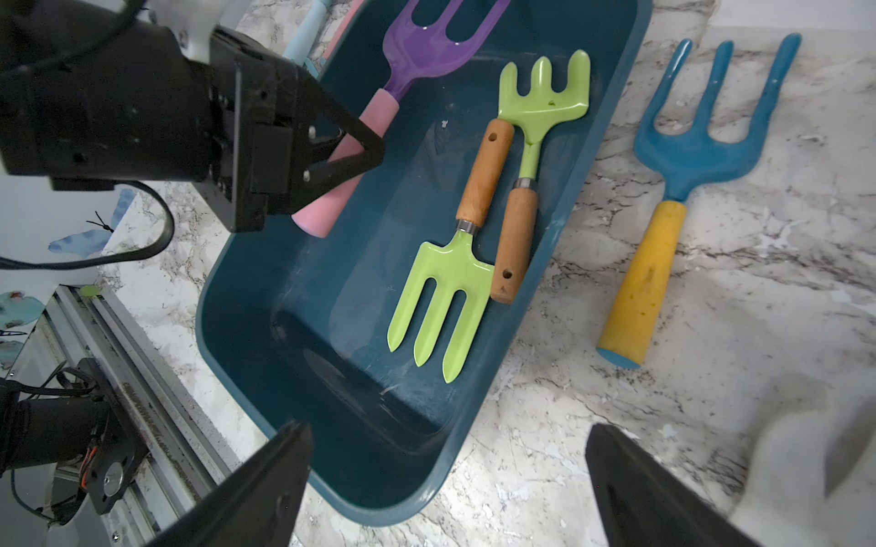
What forward advance puts the fingertips level with the yellow handle at (625, 340), in cm? Round it. Answer in a sentence.
Answer:
Looking down the gripper's axis, the fingertips are behind the yellow handle at (625, 340) by 8 centimeters.
Left or right: which way must the jaws travel to line up with the green hand fork at (457, 272)? Answer in a sentence.
Answer:
The side of the gripper that the green hand fork at (457, 272) is on is the right.
Report the distance the green hand fork at (457, 272) lies ahead of the fingertips along the gripper's heading. In cm, please. Round it. Answer in a sentence.
Answer:
The along-axis distance from the fingertips to the green hand fork at (457, 272) works out to 15 centimeters.
Estimate the left/right move needed to align the gripper with the yellow handle at (625, 340). In cm, please. Round it. Answer in a sentence.
Answer:
Seen from the wrist camera, the yellow handle at (625, 340) is offset from the fingertips by 11 centimeters right.
